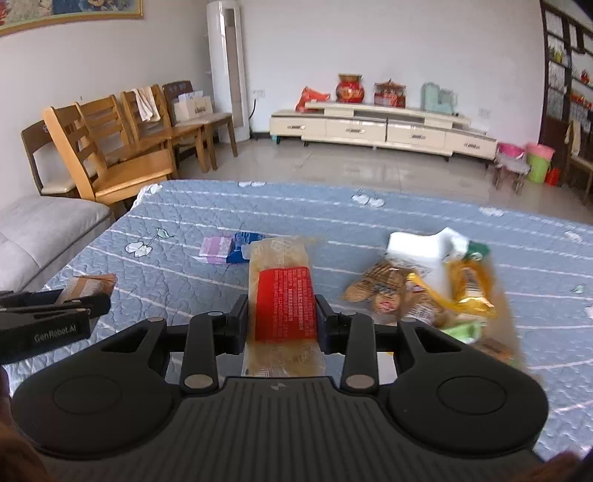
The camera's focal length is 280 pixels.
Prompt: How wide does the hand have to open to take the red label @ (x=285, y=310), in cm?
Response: about 2.7 cm

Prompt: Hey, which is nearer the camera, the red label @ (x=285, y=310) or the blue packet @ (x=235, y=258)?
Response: the red label

